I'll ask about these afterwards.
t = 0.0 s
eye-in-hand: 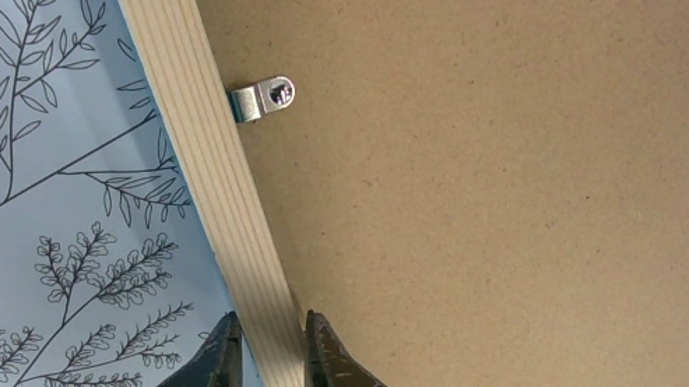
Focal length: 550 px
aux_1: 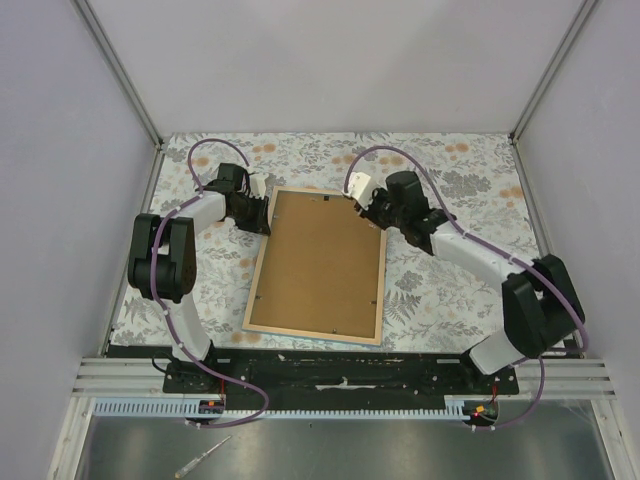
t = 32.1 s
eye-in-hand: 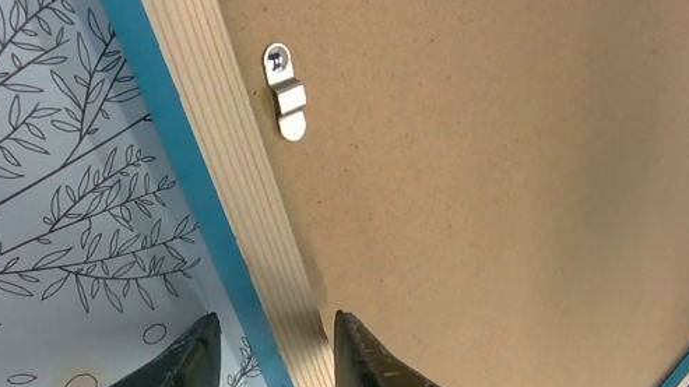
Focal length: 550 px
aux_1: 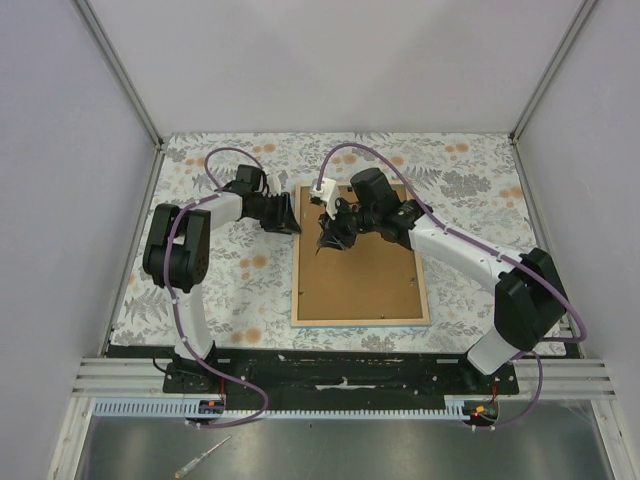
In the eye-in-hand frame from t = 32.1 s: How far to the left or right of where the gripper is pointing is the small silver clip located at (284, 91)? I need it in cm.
0.3 cm to the right

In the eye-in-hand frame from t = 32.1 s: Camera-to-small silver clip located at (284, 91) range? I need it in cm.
12.8 cm

